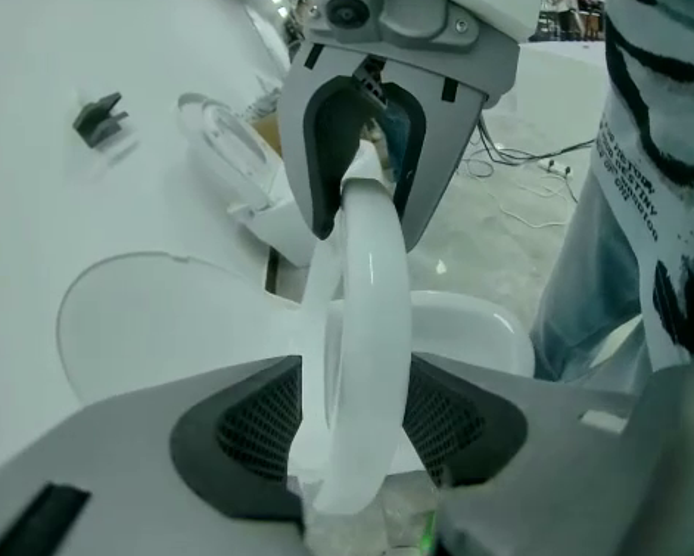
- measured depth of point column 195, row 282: 35.7 centimetres
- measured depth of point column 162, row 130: 63.6 centimetres
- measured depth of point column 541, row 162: 93.6 centimetres
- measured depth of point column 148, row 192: 56.9 centimetres
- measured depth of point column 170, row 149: 67.5 centimetres
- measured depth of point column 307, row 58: 8.1 centimetres
